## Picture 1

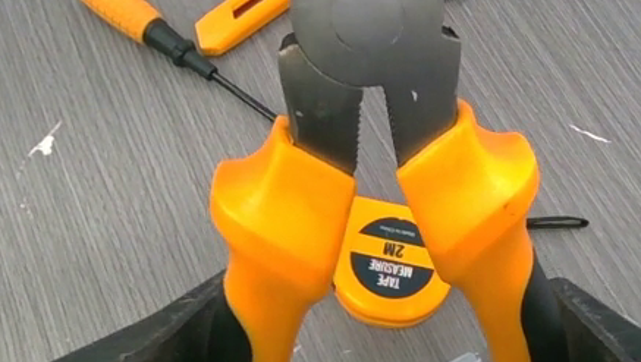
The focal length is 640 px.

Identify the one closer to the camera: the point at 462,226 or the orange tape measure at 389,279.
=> The point at 462,226.
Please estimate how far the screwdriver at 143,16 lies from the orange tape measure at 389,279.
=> About 7.7 inches.
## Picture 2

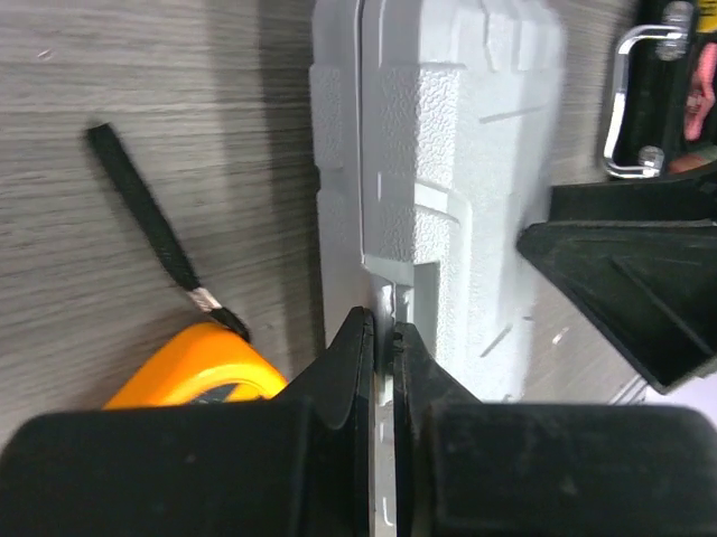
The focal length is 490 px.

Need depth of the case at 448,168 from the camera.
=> About 5.3 inches.
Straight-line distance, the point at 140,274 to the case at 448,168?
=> About 3.9 inches.
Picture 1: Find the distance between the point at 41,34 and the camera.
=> About 14.8 inches.
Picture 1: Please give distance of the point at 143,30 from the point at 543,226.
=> About 9.3 inches.
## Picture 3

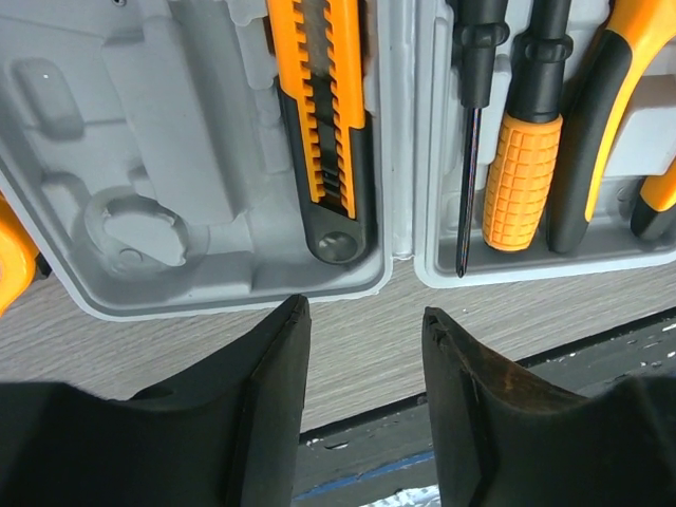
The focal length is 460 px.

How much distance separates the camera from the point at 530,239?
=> About 6.7 inches.
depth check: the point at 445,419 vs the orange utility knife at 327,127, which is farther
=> The orange utility knife at 327,127.
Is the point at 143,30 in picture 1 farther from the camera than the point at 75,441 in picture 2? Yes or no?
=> Yes.
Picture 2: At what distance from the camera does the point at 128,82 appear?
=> About 5.4 inches.
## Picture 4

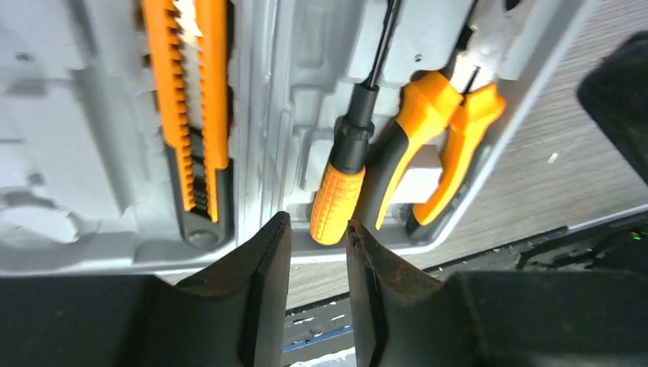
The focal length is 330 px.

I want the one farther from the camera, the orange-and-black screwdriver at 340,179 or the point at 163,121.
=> The orange-and-black screwdriver at 340,179.
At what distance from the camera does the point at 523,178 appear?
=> About 9.1 inches.
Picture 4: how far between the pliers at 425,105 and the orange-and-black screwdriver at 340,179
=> About 2.0 inches.
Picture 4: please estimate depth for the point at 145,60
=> About 4.4 inches.
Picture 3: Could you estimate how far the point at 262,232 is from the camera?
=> About 7.3 inches.
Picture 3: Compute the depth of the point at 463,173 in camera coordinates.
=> About 5.9 inches.
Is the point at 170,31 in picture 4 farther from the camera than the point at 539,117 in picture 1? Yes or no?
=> No.
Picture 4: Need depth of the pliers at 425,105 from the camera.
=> About 5.4 inches.
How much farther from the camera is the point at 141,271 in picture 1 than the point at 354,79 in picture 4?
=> 7.2 inches.
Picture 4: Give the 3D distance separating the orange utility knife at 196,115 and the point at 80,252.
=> About 4.0 inches.
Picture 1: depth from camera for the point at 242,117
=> About 13.9 inches.
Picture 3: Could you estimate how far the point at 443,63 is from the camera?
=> About 5.0 inches.
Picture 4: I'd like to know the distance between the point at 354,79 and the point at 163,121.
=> About 2.9 inches.
